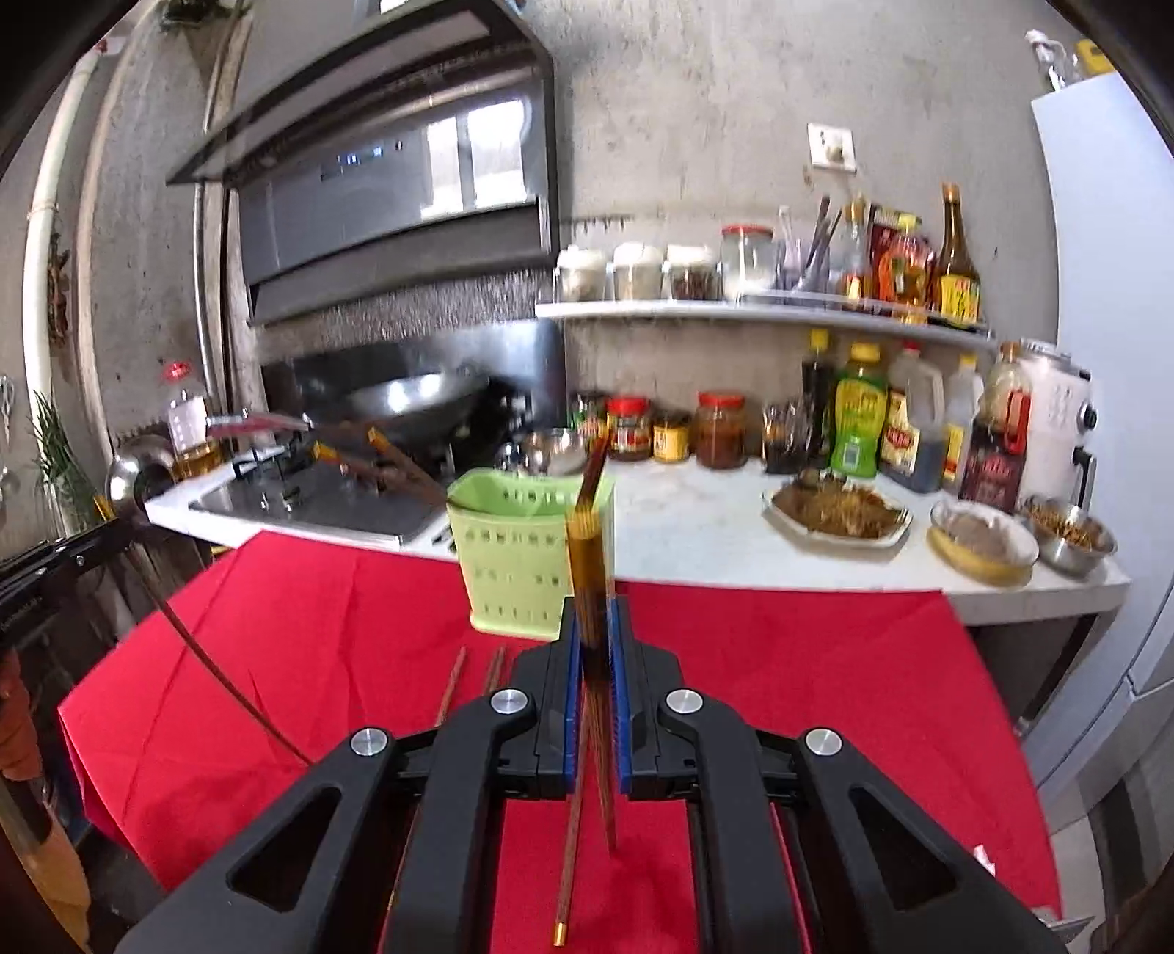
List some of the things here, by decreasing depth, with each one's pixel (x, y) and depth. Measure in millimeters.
- glass jar: [588, 412]; 824 mm
- glass jar: [671, 442]; 808 mm
- glass jar: [629, 416]; 800 mm
- black gas stove: [288, 487]; 784 mm
- stainless steel bowl: [558, 451]; 782 mm
- glass jar: [720, 425]; 751 mm
- glass jar: [581, 273]; 678 mm
- green plastic bottle: [861, 397]; 677 mm
- glass jar: [637, 267]; 652 mm
- glass jar: [692, 271]; 639 mm
- metal wok: [425, 409]; 636 mm
- glass jar: [748, 255]; 607 mm
- plate of brown food: [826, 507]; 563 mm
- green plastic basket: [513, 558]; 380 mm

